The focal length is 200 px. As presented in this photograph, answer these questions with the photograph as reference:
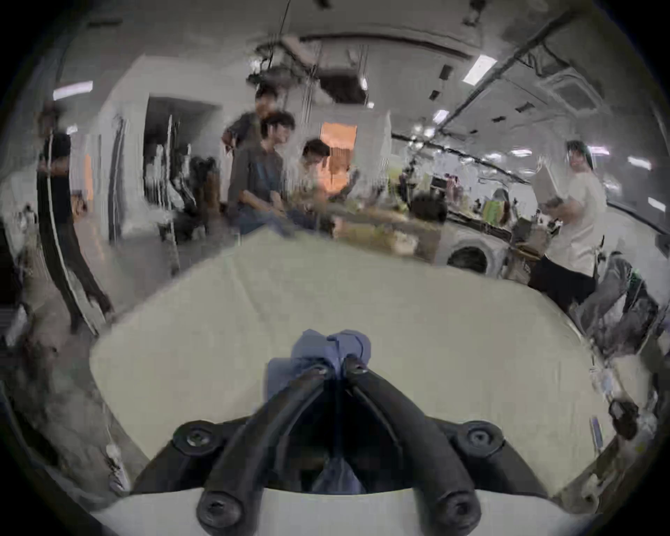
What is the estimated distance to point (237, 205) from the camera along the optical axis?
1.23 m

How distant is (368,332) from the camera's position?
1.649 feet

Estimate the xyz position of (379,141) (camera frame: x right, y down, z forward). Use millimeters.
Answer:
(1326, -3808, 5066)

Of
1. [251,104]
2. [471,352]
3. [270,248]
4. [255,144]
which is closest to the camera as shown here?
[471,352]

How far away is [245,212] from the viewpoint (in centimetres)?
125.6

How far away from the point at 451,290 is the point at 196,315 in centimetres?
93.1

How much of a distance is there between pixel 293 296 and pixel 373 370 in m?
0.32

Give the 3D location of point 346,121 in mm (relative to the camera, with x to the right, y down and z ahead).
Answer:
(340, -4432, 4934)

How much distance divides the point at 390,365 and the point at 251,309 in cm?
38.8

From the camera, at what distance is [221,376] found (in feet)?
1.07

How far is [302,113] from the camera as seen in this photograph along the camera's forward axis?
180.58 inches

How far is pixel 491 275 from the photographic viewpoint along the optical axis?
4.096 feet

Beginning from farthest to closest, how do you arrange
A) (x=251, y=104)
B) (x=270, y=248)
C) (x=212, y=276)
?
(x=251, y=104) → (x=270, y=248) → (x=212, y=276)

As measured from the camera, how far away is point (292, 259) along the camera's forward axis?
0.81m

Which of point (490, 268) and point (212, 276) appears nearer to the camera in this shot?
point (212, 276)

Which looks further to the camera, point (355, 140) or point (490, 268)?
point (355, 140)

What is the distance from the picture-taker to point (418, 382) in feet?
1.23

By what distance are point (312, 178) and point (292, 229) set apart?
0.81 m

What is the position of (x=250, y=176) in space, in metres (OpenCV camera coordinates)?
(-0.565, -0.614, 1.150)

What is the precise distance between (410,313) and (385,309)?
0.08 meters

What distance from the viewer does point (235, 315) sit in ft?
1.57

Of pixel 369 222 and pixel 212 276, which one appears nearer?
pixel 212 276

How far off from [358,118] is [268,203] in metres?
5.44
